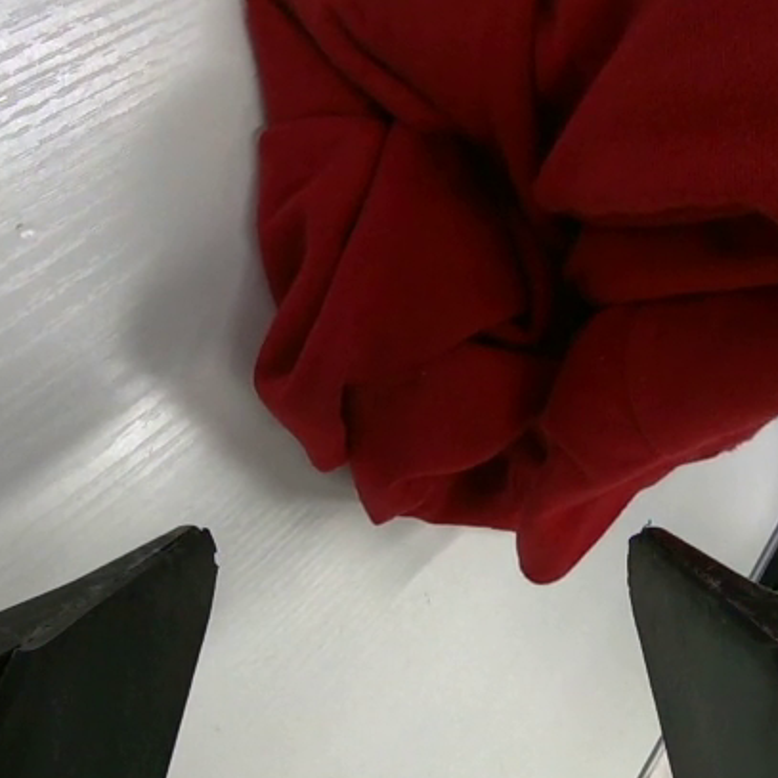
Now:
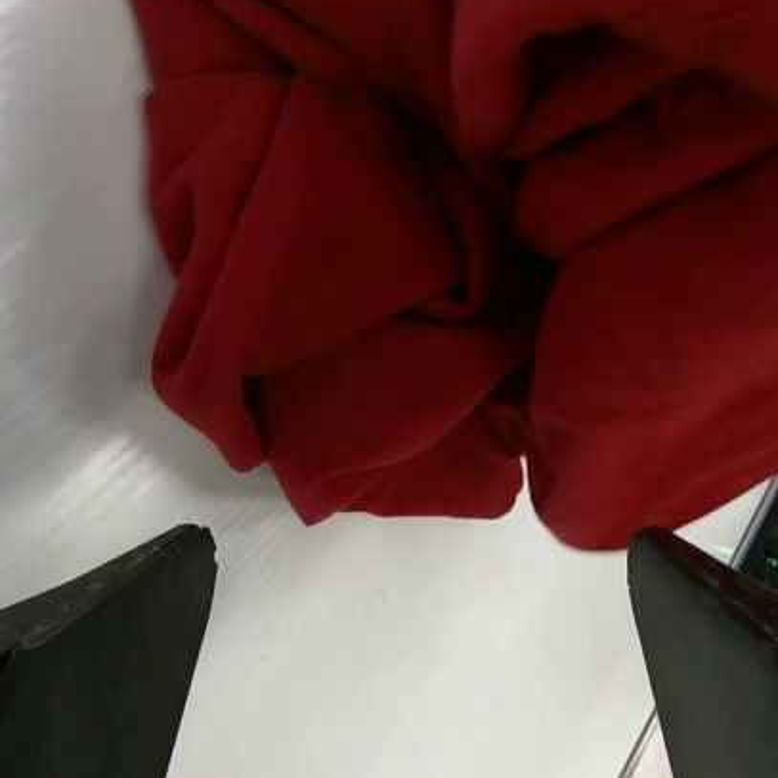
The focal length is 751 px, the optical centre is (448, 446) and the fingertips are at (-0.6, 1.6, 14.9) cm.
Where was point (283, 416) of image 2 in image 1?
[369, 423]
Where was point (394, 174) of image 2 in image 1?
[475, 214]
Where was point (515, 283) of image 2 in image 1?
[572, 315]
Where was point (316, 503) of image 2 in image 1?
[387, 504]
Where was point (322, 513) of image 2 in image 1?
[389, 514]
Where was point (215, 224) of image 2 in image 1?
[323, 249]
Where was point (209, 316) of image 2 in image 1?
[317, 330]
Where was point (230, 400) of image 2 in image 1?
[329, 404]
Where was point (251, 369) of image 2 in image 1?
[353, 377]
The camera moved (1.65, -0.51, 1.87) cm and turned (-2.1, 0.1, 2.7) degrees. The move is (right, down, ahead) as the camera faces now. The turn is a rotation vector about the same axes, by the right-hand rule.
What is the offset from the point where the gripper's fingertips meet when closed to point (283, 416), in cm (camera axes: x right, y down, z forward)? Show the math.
Same point in image 1: (369, 423)
Lens distortion: small
Without the rotation = (369, 423) rotated by (2.1, -0.1, -2.7) degrees = (366, 399)
Parallax in x = 366 − 283 = 83 px
Pixels from centre = 366 − 448 = -82 px
Depth = (focal length × move right − pixels from centre × move ahead) ÷ parallax = (751 × 1.65 − (-82) × 1.87) ÷ 83 = (1239.15 − (-153.34)) ÷ 83 = 1392.49 ÷ 83 = 16.8 cm
Right of the camera = (x − centre x) × depth ÷ focal length = (283 − 448) × 16.8 ÷ 751 = -3.7 cm
Down from the camera = (y − centre y) × depth ÷ focal length = (416 − 446) × 16.8 ÷ 751 = -0.7 cm
Offset = (right, down, depth) − fingertips = (-3.7, -0.7, 16.8) − (-0.6, 1.6, 14.9) = (-3.1, -2.3, 1.9) cm
If I closed now, would that point be between the fingertips? no
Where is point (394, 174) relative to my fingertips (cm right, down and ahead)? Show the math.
Same point in image 1: (475, 214)
Lens distortion: small
Without the rotation = (475, 214) rotated by (2.1, -0.1, -2.7) degrees = (462, 183)
Parallax in x = 462 − 394 = 68 px
Pixels from centre = 462 − 448 = 14 px
Depth = (focal length × move right − pixels from centre × move ahead) ÷ parallax = (751 × 1.65 − 14 × 1.87) ÷ 68 = (1239.15 − 26.18) ÷ 68 = 1212.97 ÷ 68 = 17.8 cm
Right of the camera = (x − centre x) × depth ÷ focal length = (394 − 448) × 17.8 ÷ 751 = -1.3 cm
Down from the camera = (y − centre y) × depth ÷ focal length = (174 − 446) × 17.8 ÷ 751 = -6.4 cm
Offset = (right, down, depth) − fingertips = (-1.3, -6.4, 17.8) − (-0.6, 1.6, 14.9) = (-0.7, -8.0, 2.9) cm
If I closed now, would that point be between the fingertips? no
